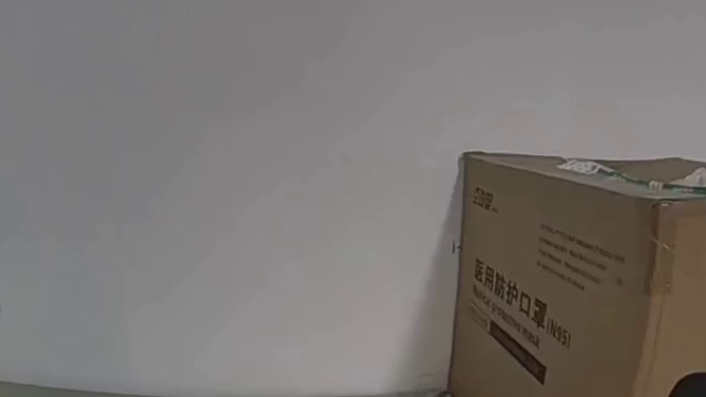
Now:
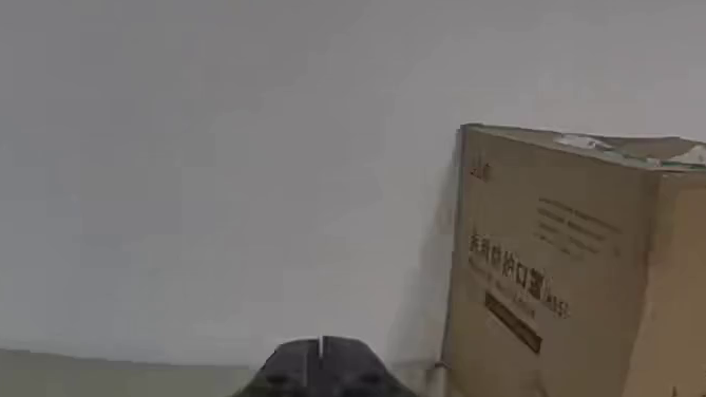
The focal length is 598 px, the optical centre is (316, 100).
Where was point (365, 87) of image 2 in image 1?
[366, 117]
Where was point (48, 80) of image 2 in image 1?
[49, 115]
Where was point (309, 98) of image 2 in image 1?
[310, 130]
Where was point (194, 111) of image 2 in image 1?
[195, 144]
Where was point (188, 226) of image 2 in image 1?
[191, 259]
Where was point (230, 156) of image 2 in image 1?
[232, 189]
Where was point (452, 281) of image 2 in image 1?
[456, 308]
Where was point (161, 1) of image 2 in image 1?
[161, 35]
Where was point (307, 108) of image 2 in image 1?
[308, 139]
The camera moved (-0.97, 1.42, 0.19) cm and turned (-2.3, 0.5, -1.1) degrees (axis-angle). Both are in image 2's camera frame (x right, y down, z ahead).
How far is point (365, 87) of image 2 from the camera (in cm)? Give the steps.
In image 1: (366, 117)
Lens distortion: small
Corrected for the turn = (366, 117) rotated by (2.3, -0.5, 1.1) degrees = (361, 94)
Disparity in y = 94 − 87 = 7 px, too small to triangulate
Depth by eye ≈ 113.7 cm
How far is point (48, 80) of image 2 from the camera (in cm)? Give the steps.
In image 1: (49, 115)
Lens distortion: too large to triangulate
Depth by eye ≈ 105.4 cm
